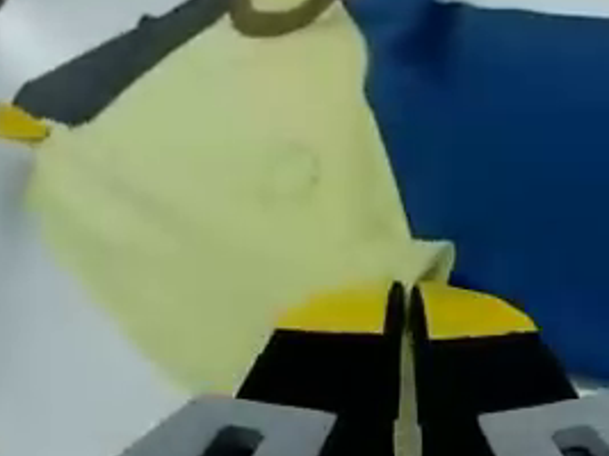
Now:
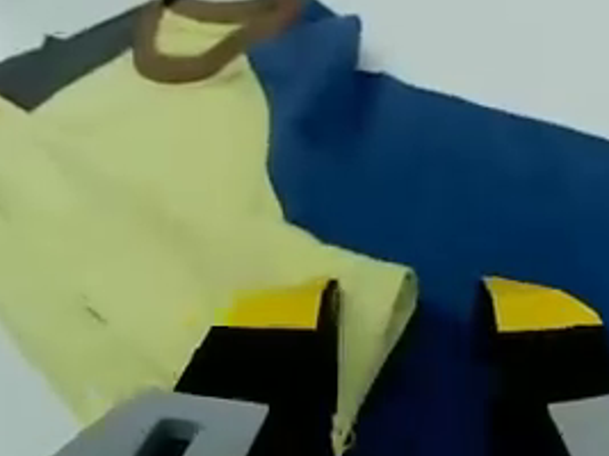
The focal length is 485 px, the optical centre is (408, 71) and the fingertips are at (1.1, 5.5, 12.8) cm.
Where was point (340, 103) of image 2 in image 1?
[429, 32]
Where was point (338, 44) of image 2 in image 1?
out of view
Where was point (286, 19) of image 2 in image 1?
out of view
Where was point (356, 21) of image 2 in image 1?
out of view
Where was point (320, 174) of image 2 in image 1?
[416, 97]
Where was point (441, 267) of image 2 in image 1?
[532, 176]
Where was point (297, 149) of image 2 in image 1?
[395, 75]
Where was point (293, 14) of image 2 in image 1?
out of view
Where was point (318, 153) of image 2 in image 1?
[414, 77]
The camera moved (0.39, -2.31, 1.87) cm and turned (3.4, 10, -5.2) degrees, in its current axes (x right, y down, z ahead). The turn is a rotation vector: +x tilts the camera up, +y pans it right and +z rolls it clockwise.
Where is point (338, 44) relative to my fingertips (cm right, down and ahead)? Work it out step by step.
Match in image 1: out of view, so can't triangulate
Depth ~ 21.2 cm
Right of the camera = (x - centre x) * depth / focal length = (338 - 408) * 21.2 / 485 = -3.1 cm
Down from the camera = (y - centre y) * depth / focal length = (44 - 71) * 21.2 / 485 = -1.2 cm
From the fingertips = (right, down, depth) - fingertips = (-3.1, -1.2, 21.2) - (1.1, 5.5, 12.8) = (-4.2, -6.7, 8.4) cm
Between the fingers? no
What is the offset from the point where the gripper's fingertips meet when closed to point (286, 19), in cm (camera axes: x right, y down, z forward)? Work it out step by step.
Match in image 1: out of view, so can't triangulate
Depth ~ 24.5 cm
Right of the camera ~ -6.3 cm
Down from the camera ~ -2.7 cm
From the fingertips = (right, down, depth) - fingertips = (-6.3, -2.7, 24.5) - (1.1, 5.5, 12.8) = (-7.4, -8.2, 11.7) cm
Between the fingers? no
